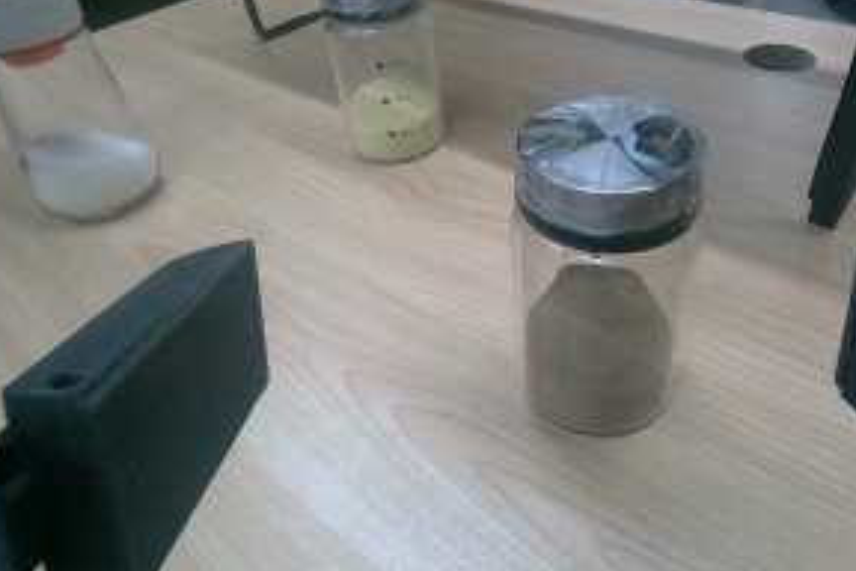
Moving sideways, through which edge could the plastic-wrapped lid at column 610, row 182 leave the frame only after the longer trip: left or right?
left
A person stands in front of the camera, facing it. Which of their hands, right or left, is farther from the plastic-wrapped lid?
right
